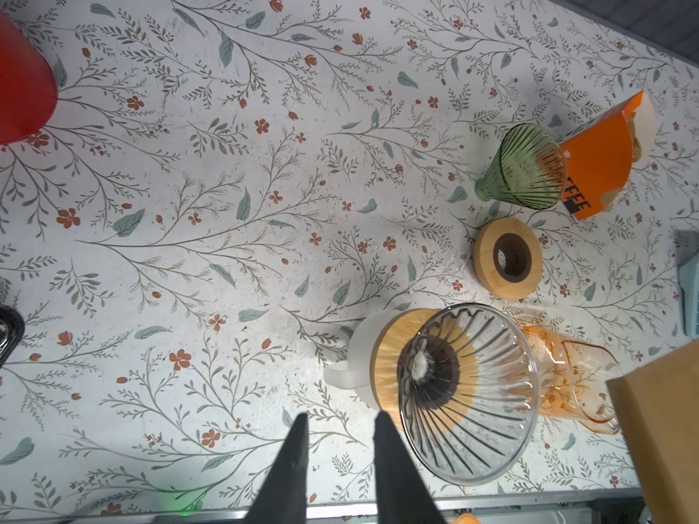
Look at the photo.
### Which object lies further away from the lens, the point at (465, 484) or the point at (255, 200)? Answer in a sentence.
Looking at the point at (465, 484) and the point at (255, 200), the one further back is the point at (255, 200).

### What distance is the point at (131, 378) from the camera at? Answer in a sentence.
The point at (131, 378) appears at a camera distance of 27.2 centimeters.

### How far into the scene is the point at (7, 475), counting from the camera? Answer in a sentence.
The z-distance from the camera to the point at (7, 475) is 23.8 centimeters.

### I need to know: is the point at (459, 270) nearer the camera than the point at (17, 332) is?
No.

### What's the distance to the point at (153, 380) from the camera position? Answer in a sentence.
The range from the camera to the point at (153, 380) is 27.7 centimeters.

